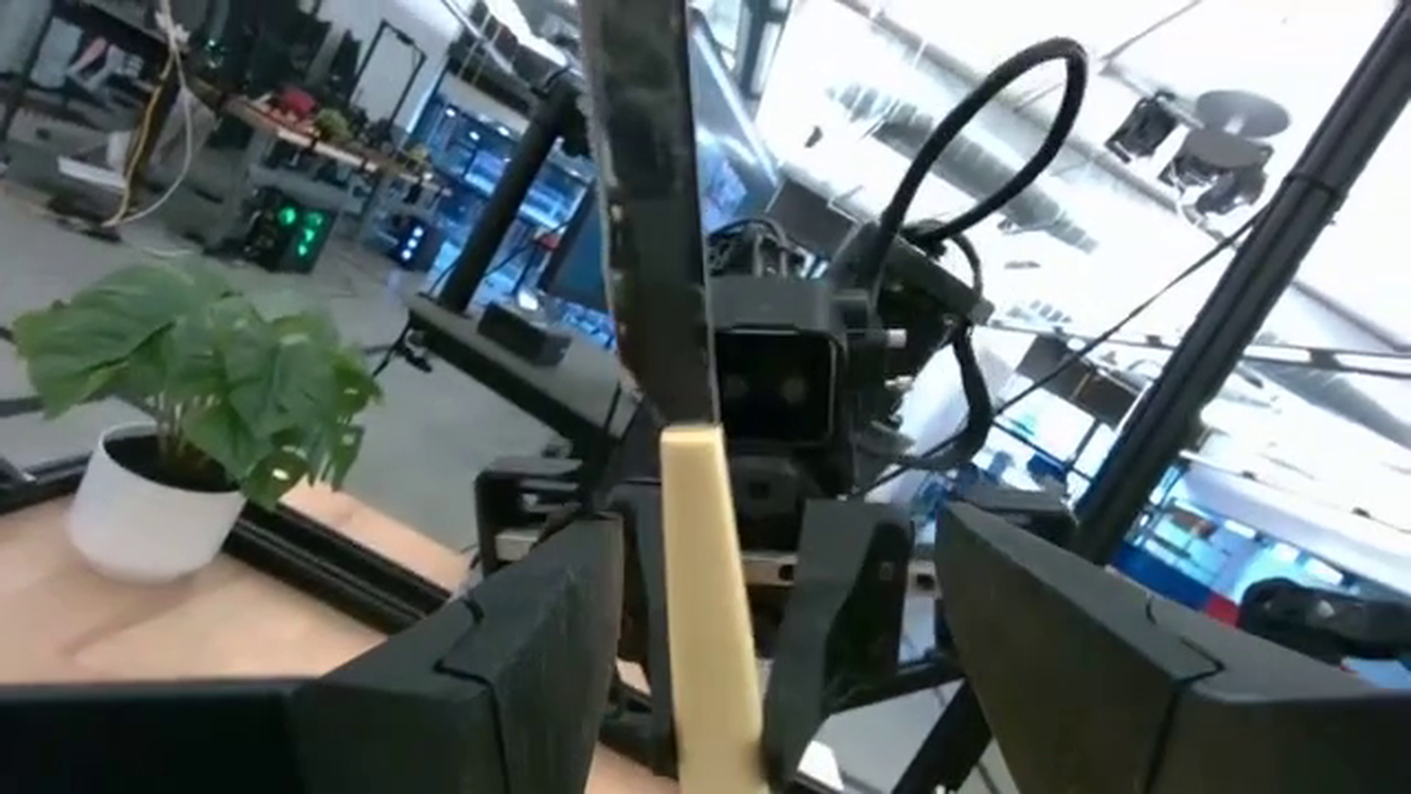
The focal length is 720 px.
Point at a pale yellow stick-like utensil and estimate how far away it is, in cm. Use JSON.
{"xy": [708, 607], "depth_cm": 12.3}
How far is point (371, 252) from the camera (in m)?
5.12
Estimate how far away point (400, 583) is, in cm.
62.0
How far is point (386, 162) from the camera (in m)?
4.88
